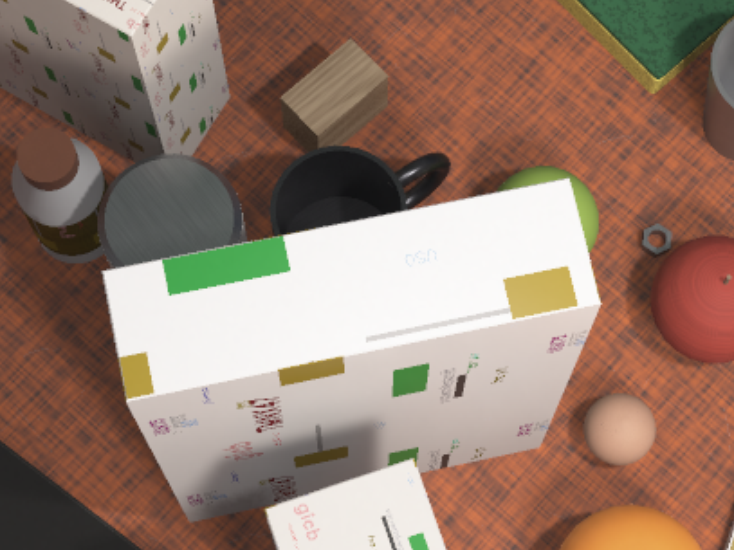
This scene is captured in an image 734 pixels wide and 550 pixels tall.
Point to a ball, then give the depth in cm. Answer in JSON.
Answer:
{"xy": [619, 430], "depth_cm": 102.3}

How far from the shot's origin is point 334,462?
0.977 m

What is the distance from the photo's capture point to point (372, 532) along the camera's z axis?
0.850 m

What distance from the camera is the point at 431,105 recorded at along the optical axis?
112.0cm

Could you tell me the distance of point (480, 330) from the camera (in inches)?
30.85

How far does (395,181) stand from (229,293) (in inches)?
10.11

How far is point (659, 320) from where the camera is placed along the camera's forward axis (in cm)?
104.2

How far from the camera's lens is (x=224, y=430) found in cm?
85.5

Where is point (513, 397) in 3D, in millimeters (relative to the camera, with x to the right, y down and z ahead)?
(71, 59, 920)

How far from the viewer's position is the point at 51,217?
1.016 metres

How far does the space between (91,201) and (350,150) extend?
14.0cm

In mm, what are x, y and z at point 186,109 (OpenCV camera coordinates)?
(-98, -91, 1052)

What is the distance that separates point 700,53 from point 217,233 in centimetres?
32.9

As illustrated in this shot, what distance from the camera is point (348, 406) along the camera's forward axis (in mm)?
863
